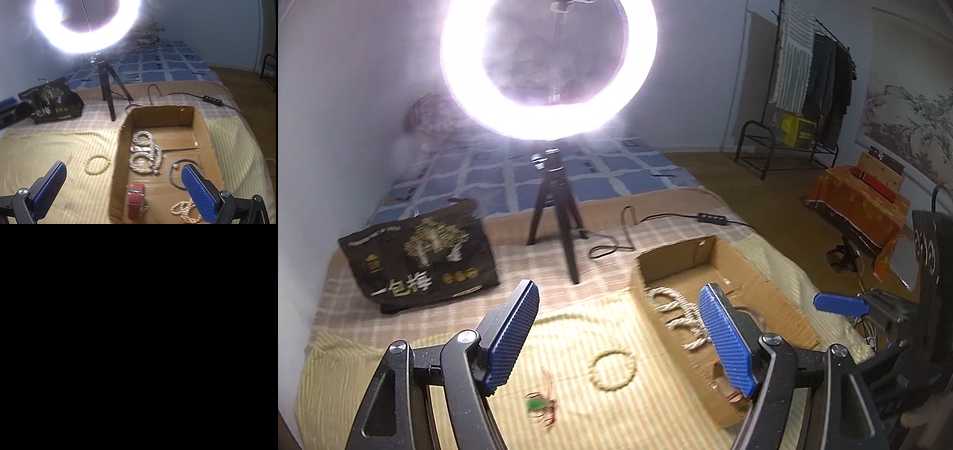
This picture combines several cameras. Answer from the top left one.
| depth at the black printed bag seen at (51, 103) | 41 cm |
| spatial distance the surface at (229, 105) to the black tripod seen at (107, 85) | 40 cm |
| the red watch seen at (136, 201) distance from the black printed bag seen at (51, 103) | 42 cm |
